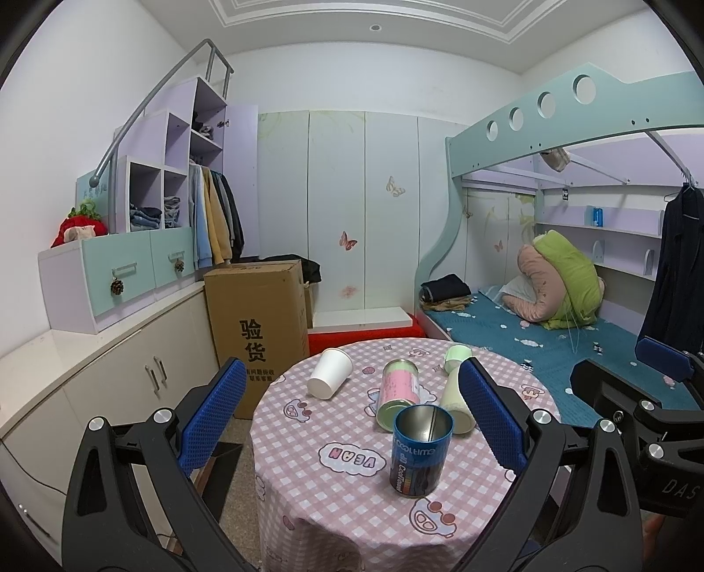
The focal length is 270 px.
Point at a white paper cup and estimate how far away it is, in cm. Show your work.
Location: (333, 368)
Edge pixels: (315, 366), (343, 381)
Size in pixels = √((343 − 315)² + (381 − 366)²) = 32 px
Actual size ≈ 5.8 cm
Depth = focal length × actual size ÷ size in pixels = 270 × 5.8 ÷ 32 = 48.9 cm
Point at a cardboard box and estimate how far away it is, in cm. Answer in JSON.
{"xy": [258, 300], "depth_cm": 113.9}
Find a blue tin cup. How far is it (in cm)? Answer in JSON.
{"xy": [421, 427], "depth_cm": 25.0}
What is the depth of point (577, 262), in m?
1.232
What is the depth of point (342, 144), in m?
1.692
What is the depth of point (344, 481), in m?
0.279
